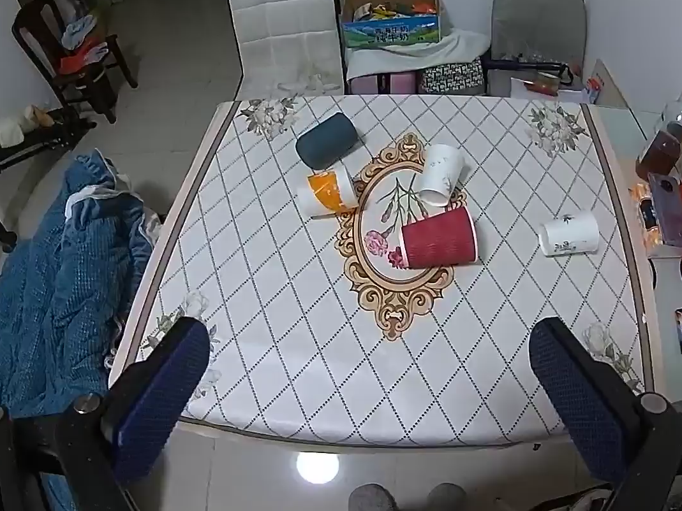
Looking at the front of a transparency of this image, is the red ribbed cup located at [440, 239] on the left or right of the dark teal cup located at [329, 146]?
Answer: Right
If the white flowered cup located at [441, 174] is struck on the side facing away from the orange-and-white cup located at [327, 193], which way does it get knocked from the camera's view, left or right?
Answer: Left
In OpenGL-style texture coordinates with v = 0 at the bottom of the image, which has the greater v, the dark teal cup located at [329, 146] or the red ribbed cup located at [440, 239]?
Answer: The dark teal cup
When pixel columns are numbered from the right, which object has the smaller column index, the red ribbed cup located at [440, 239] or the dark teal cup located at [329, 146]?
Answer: The red ribbed cup
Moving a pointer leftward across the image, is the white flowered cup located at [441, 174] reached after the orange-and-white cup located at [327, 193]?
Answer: No
